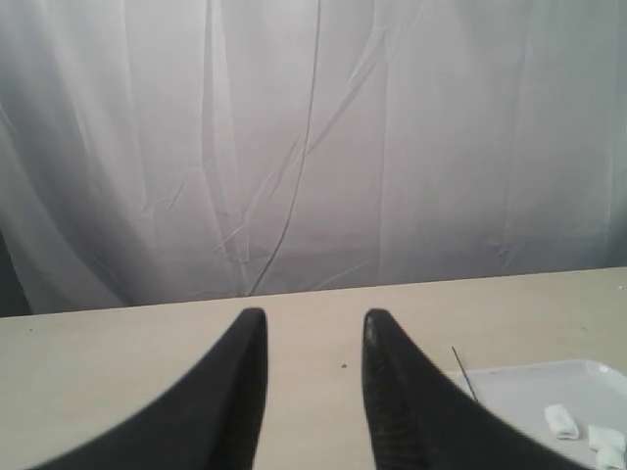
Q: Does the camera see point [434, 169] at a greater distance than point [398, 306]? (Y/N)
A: Y
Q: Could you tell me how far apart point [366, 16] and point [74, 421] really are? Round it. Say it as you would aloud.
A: Sixty-five centimetres
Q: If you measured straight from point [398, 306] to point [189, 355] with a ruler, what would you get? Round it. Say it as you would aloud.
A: Thirty centimetres
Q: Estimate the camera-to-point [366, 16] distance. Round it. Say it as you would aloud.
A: Seventy-five centimetres
